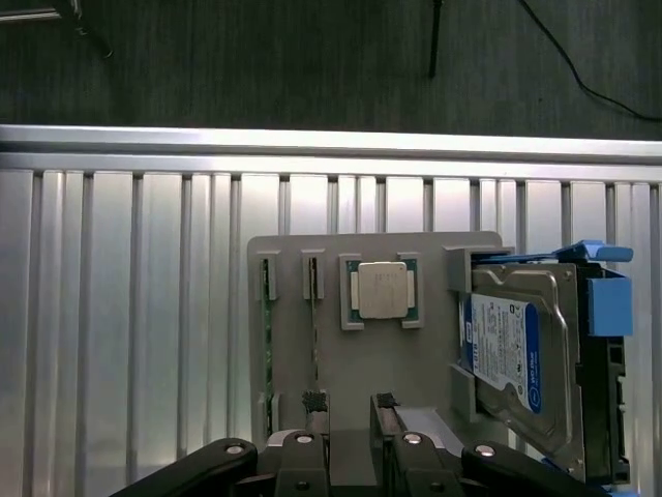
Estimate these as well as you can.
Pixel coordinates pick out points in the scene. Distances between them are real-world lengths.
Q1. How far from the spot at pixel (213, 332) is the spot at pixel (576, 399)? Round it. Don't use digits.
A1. Ten inches.

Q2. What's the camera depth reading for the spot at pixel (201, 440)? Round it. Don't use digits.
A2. Thirteen inches.

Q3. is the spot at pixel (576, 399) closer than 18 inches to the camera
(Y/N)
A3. Y.

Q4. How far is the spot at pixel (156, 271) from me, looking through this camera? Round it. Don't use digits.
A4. Thirteen inches.

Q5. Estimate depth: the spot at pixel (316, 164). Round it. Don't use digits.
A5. Thirteen inches.

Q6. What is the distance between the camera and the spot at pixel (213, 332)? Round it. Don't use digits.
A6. Thirteen inches.

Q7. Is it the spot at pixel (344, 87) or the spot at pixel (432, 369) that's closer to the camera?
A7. The spot at pixel (432, 369).

